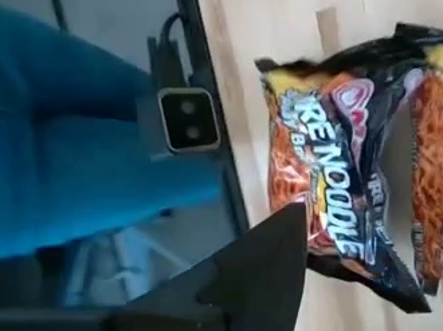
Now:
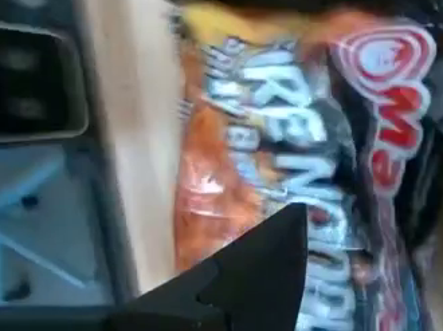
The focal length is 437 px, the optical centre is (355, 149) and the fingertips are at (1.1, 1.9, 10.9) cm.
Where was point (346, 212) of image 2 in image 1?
[348, 172]
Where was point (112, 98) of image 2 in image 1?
[232, 123]
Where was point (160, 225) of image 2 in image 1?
[261, 191]
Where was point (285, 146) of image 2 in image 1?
[317, 142]
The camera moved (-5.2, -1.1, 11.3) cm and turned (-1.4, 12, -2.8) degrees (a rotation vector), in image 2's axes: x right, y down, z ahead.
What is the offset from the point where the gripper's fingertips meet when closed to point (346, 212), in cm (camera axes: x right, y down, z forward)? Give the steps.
In image 1: (348, 172)
Lens distortion: small
Without the rotation = (348, 172) rotated by (1.4, -12, 2.8) degrees = (254, 159)
Parallax in x = 254 - 346 = -92 px
Pixels from centre = 254 - 355 = -101 px
Depth = (focal length * move right - pixels from centre * move ahead) / parallax = (437 * (-5.2) - (-101) * 11.3) / (-92) = (-2272.4 - (-1141.3)) / (-92) = -1131.1 / (-92) = 12.3 cm
Right of the camera = (x - centre x) * depth / focal length = (346 - 355) * 12.3 / 437 = -0.3 cm
Down from the camera = (y - centre y) * depth / focal length = (212 - 149) * 12.3 / 437 = 1.8 cm
From the fingertips = (right, down, depth) - fingertips = (-0.3, 1.8, 12.3) - (1.1, 1.9, 10.9) = (-1.4, -0.1, 1.4) cm
If I closed now, would that point be between the fingertips? maybe
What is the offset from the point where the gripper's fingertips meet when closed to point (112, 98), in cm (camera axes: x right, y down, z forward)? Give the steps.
In image 1: (232, 123)
Lens distortion: small, but there's too little parallax to triangulate reliably
Estimated depth ~ 18.3 cm
Right of the camera = (x - centre x) * depth / focal length = (112 - 355) * 18.3 / 437 = -10.2 cm
Down from the camera = (y - centre y) * depth / focal length = (98 - 149) * 18.3 / 437 = -2.1 cm
From the fingertips = (right, down, depth) - fingertips = (-10.2, -2.1, 18.3) - (1.1, 1.9, 10.9) = (-11.3, -4.0, 7.4) cm
If I closed now, would that point be between the fingertips? no
